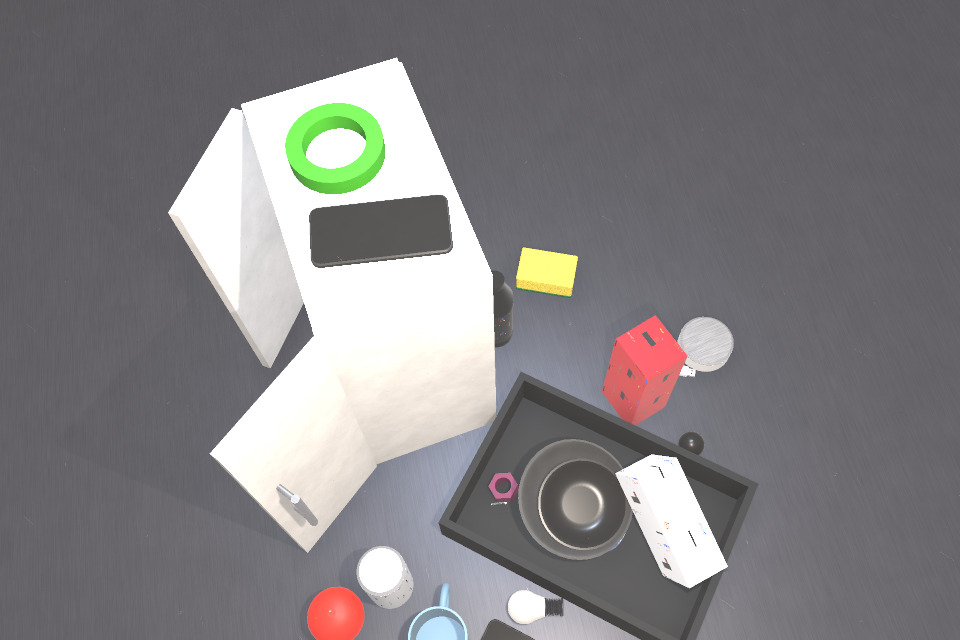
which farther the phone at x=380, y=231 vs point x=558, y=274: point x=558, y=274
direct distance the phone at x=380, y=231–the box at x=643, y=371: 0.43 m
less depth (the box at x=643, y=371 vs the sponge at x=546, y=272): the box
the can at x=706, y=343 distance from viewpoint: 1.44 m
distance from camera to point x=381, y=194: 1.06 m
